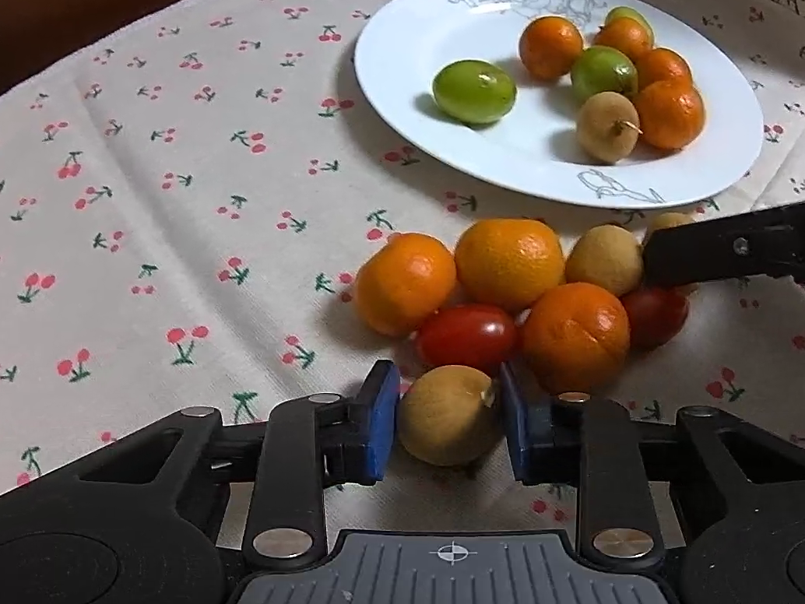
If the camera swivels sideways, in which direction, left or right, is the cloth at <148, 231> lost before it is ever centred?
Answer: right
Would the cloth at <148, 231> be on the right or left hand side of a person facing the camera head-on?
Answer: right
